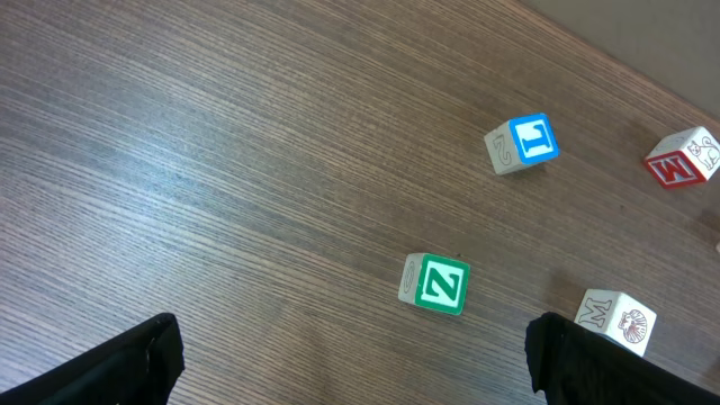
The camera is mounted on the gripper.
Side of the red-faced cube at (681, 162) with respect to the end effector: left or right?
Right.
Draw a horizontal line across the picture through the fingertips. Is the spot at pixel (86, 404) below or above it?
Below.
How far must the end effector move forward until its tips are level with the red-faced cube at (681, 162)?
18.3 cm.
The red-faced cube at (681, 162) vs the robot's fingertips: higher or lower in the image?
Higher.
